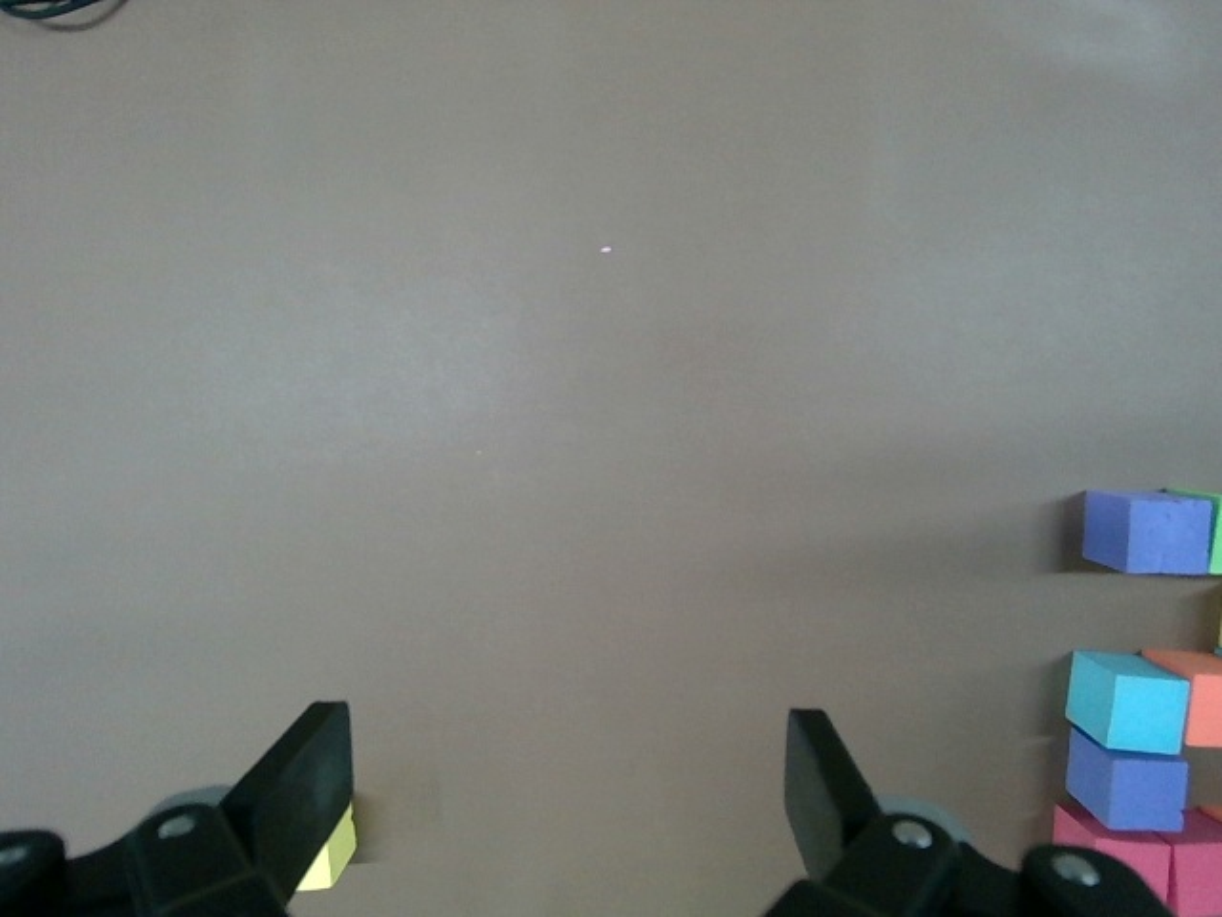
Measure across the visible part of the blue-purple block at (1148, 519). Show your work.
True size ≈ 6.4 cm
Opposite edges: (1146, 571), (1150, 491)
Size in pixels = √((1150 - 1146)² + (571 - 491)²) = 80 px
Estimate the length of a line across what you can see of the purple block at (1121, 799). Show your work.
True size ≈ 6.6 cm
Opposite edges: (1113, 830), (1134, 752)
Size in pixels = √((1134 - 1113)² + (830 - 752)²) = 81 px
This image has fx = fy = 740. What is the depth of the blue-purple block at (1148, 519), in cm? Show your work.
Depth = focal length × true size / size in pixels = 740 × 6.4 / 80 = 59.2 cm
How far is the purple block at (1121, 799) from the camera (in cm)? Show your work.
Depth = focal length × true size / size in pixels = 740 × 6.6 / 81 = 60.3 cm
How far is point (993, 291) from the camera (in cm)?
61.8
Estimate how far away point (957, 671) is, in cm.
64.7
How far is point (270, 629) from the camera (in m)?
0.66
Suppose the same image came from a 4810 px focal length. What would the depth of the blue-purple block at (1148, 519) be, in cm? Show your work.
Depth = focal length × true size / size in pixels = 4810 × 6.4 / 80 = 384.8 cm
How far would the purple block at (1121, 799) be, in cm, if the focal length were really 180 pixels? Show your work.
Depth = focal length × true size / size in pixels = 180 × 6.6 / 81 = 14.7 cm
